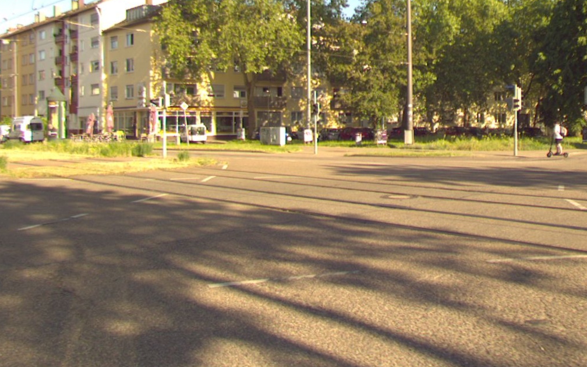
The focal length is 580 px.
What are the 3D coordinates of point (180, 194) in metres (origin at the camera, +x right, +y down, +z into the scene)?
(-2.40, 0.21, 13.30)

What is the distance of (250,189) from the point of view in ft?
46.1

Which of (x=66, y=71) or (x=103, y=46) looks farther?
(x=66, y=71)

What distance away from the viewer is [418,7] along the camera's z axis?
49.8m

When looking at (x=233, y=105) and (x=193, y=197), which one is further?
(x=233, y=105)

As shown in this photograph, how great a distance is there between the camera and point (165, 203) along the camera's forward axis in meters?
11.6

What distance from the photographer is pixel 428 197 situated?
11594mm

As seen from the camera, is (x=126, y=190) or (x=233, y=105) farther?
(x=233, y=105)

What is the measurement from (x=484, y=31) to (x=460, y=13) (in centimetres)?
562

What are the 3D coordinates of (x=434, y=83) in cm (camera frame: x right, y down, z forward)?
(1344, -926, 5367)

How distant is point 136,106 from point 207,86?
7.76 m

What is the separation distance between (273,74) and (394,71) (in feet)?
89.2

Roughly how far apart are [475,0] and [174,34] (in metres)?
28.8

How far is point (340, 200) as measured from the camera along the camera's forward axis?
11341 millimetres

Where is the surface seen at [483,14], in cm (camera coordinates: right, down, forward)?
(1648, -1427, 4794)

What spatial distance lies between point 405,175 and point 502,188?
4362mm

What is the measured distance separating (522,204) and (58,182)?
12560 mm

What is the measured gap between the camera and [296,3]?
2204 inches

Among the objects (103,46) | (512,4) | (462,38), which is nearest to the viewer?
(462,38)

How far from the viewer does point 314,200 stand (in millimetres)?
11413

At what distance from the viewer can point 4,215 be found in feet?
34.5

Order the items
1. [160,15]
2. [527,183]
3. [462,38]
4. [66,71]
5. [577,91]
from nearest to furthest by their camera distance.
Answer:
1. [527,183]
2. [577,91]
3. [462,38]
4. [160,15]
5. [66,71]

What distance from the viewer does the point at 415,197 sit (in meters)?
11.3
